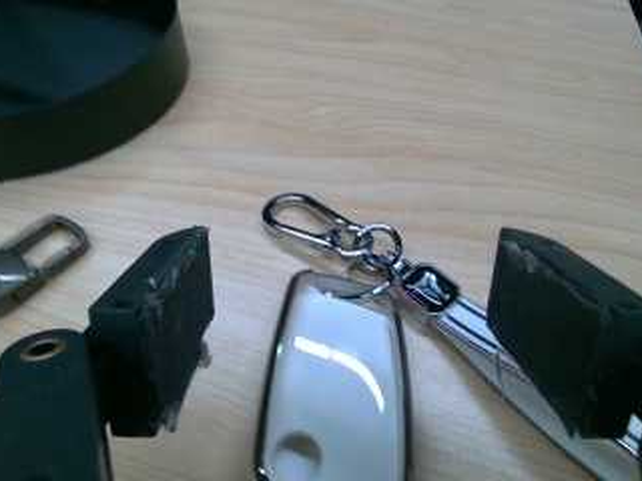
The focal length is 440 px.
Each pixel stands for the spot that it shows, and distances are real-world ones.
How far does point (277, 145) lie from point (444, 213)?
0.078 meters

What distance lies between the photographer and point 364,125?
207 millimetres

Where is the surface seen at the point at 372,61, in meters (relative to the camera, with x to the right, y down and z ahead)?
(0.028, -0.100, 0.242)

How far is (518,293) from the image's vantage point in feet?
0.294

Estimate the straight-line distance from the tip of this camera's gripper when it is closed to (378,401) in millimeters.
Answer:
37

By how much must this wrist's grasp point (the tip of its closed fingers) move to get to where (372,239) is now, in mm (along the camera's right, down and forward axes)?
(10, -7, 41)

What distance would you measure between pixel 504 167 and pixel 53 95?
8.40 inches

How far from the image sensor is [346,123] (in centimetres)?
20.7

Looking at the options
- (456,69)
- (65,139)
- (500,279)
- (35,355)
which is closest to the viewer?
(35,355)

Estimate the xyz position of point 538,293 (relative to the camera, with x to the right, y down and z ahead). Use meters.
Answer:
(0.041, 0.010, 0.083)

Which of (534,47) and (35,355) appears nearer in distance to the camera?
(35,355)

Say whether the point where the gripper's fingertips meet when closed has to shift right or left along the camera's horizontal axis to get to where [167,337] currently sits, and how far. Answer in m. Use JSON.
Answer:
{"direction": "left", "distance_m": 0.034}

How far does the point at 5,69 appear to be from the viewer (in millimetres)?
218

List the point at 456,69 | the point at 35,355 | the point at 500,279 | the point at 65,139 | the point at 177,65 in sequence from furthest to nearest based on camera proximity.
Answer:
the point at 456,69 > the point at 177,65 > the point at 65,139 > the point at 500,279 > the point at 35,355

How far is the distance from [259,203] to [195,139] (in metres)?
0.050

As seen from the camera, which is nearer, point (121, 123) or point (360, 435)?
point (360, 435)

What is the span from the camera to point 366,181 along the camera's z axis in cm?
18.3

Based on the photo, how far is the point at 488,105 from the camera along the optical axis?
0.221 metres

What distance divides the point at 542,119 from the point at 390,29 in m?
0.109

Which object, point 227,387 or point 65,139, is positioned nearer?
point 227,387

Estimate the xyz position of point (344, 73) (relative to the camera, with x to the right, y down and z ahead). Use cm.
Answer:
(1.2, -9.0, 23.3)

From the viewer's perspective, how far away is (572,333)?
0.073 meters

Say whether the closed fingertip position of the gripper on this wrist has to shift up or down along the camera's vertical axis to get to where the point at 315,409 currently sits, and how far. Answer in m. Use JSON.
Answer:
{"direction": "down", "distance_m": 0.038}

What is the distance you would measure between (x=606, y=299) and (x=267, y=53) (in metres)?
0.222

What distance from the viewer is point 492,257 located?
162 mm

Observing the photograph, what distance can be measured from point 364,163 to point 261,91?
2.78 inches

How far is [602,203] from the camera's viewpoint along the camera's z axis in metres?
0.182
